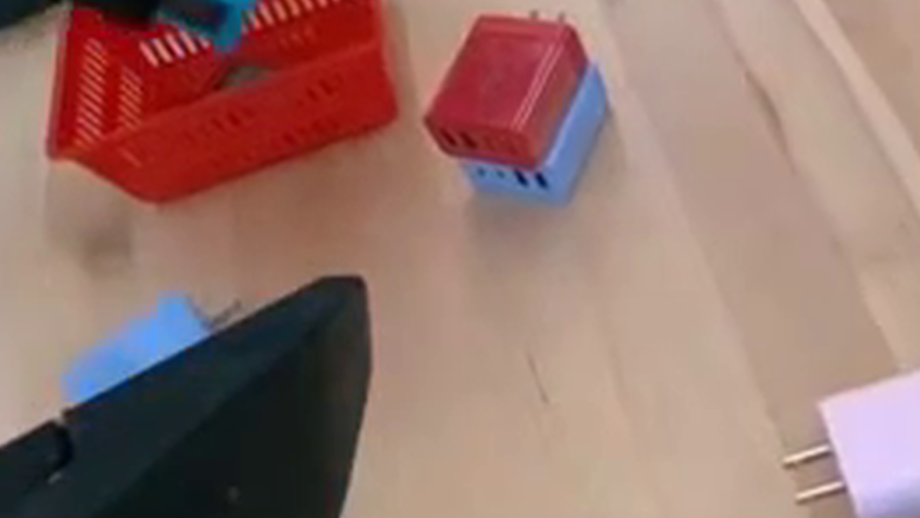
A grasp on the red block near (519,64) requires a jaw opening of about 4.9 cm.
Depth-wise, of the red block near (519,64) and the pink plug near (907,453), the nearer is the pink plug.
